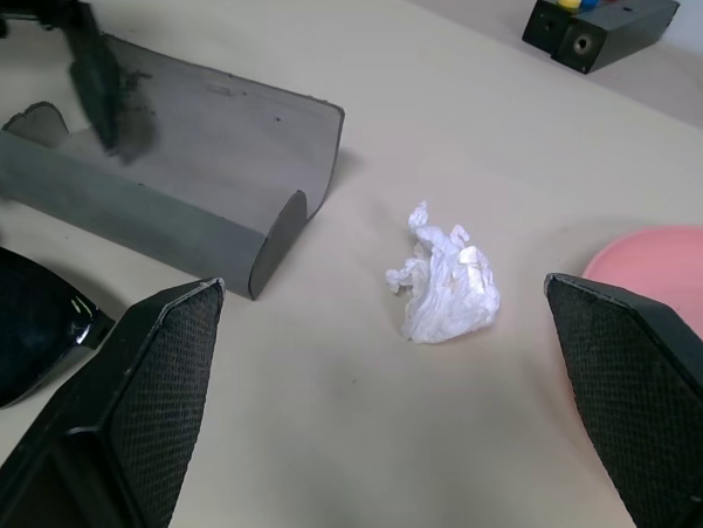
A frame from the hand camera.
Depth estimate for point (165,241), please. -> I'd say 210 mm.
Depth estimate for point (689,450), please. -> I'd say 61 mm.
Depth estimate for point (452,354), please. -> I'd say 206 mm.
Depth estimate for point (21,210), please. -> I'd say 229 mm.
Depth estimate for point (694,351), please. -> I'd say 65 mm.
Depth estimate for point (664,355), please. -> I'd say 66 mm.
